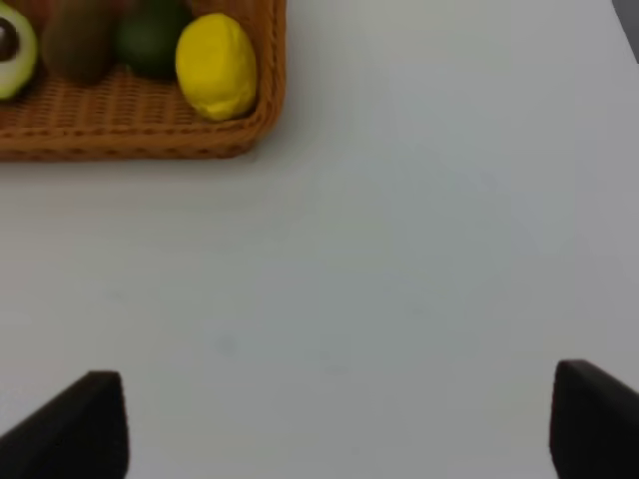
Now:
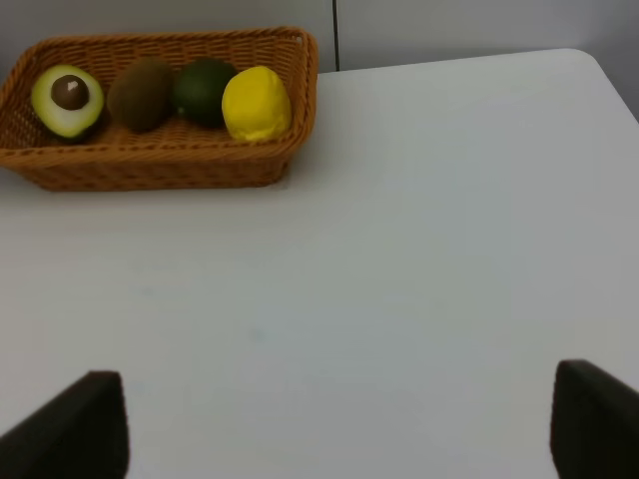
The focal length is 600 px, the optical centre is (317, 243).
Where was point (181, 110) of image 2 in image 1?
[128, 67]
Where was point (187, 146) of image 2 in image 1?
[139, 130]
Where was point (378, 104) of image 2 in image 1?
[356, 42]
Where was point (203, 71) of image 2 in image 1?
[151, 18]
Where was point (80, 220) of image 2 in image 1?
[27, 198]
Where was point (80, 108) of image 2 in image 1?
[11, 58]
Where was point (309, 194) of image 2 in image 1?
[280, 167]
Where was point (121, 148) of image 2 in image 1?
[64, 132]
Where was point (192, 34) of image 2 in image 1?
out of view
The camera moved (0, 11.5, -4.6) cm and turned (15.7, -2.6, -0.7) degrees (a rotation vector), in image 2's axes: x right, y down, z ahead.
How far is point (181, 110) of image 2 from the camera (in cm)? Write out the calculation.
Same point in image 1: (128, 67)
Lens distortion: small
With the camera's turn undone = (128, 67) rotated by (-15.7, 2.6, 0.7) degrees = (166, 235)
Parallax in y = 235 − 110 = 125 px
Pixels from centre = 235 − 243 = -8 px
Depth = (focal length × move down − pixels from centre × move ahead) ÷ parallax = (600 × 11.5 − (-8) × (-4.6)) ÷ 125 = (6900 − 36.8) ÷ 125 = 6863.2 ÷ 125 = 54.9 cm
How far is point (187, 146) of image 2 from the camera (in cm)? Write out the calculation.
Same point in image 1: (139, 130)
Lens distortion: small
With the camera's turn undone = (139, 130) rotated by (-15.7, 2.6, 0.7) degrees = (171, 294)
Parallax in y = 294 − 146 = 148 px
Pixels from centre = 294 − 243 = 51 px
Depth = (focal length × move down − pixels from centre × move ahead) ÷ parallax = (600 × 11.5 − 51 × (-4.6)) ÷ 148 = (6900 − (-234.6)) ÷ 148 = 7134.6 ÷ 148 = 48.2 cm
